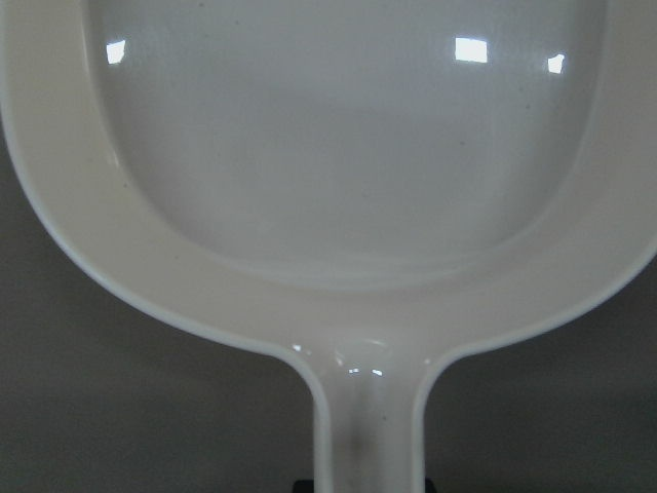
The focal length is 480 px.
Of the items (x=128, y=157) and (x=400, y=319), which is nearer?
(x=400, y=319)

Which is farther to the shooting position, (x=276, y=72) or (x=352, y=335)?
(x=276, y=72)

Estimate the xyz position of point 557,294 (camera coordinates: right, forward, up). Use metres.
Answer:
(0.074, 0.154, -0.015)

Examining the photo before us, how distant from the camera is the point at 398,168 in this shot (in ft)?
0.63

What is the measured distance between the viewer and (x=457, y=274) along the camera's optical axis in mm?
184

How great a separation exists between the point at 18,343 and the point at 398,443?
155 mm

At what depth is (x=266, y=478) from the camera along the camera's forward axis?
201 millimetres

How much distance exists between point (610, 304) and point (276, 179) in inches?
5.97

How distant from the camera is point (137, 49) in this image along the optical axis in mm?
186

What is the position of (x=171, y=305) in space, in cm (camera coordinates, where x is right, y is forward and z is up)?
(-4.8, 14.7, -1.7)

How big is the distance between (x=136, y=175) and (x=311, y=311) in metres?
0.09

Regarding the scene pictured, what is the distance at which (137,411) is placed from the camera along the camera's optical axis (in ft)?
0.65

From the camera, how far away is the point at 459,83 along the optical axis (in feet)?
0.62

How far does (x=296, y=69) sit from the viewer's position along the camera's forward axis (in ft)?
0.62

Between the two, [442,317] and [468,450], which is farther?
[468,450]

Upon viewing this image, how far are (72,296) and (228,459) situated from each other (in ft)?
0.30

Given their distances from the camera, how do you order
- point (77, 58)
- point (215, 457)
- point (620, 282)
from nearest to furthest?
1. point (620, 282)
2. point (77, 58)
3. point (215, 457)

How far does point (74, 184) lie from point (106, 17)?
0.07 meters

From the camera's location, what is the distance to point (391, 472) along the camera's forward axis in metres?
0.14

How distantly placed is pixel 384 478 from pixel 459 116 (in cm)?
13.6

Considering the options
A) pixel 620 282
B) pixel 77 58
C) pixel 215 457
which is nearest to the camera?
pixel 620 282

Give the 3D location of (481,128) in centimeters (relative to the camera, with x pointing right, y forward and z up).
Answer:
(6.2, 19.2, 4.8)

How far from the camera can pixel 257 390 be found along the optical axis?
19.9cm
